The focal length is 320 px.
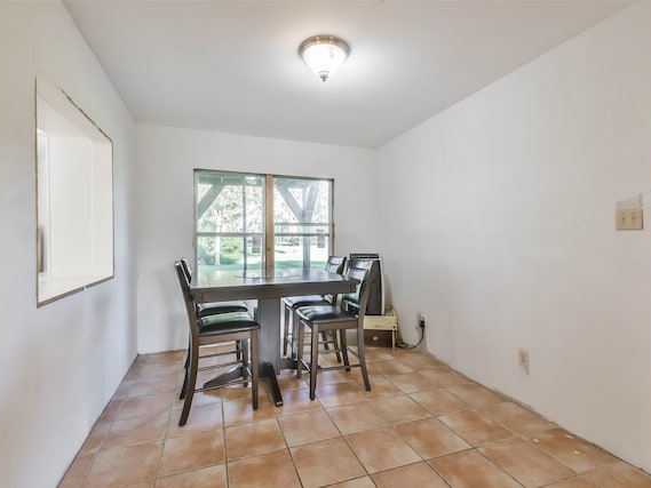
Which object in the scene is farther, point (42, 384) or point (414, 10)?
point (414, 10)

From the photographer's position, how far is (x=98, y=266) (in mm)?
2200

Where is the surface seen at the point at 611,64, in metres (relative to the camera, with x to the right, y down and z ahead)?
(1.49, -0.93, 1.67)

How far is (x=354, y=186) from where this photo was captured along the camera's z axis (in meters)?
4.02

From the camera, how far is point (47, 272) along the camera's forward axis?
1978 millimetres

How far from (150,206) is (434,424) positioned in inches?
123

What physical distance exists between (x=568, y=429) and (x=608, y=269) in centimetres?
98

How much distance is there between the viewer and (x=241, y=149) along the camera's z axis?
138 inches

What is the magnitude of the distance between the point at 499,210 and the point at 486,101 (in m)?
0.85

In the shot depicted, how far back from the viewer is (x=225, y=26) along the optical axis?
1.73m

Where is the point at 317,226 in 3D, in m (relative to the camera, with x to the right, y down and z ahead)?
(-0.10, -0.21, 3.93)

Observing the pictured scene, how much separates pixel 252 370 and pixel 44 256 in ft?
4.92

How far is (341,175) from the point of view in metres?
3.97

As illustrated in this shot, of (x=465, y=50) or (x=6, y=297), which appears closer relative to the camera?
(x=6, y=297)

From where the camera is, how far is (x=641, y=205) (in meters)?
1.57

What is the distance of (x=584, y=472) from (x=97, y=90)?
3.48 m

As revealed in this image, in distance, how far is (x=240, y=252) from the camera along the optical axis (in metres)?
3.59

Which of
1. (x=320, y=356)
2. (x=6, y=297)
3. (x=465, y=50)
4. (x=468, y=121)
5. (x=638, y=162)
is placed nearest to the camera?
(x=6, y=297)

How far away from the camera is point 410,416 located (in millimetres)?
2046

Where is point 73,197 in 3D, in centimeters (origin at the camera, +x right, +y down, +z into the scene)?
(-168, -31, 208)

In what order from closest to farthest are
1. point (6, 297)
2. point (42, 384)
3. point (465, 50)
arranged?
point (6, 297)
point (42, 384)
point (465, 50)

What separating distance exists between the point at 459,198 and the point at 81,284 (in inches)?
110

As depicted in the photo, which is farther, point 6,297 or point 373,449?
point 373,449
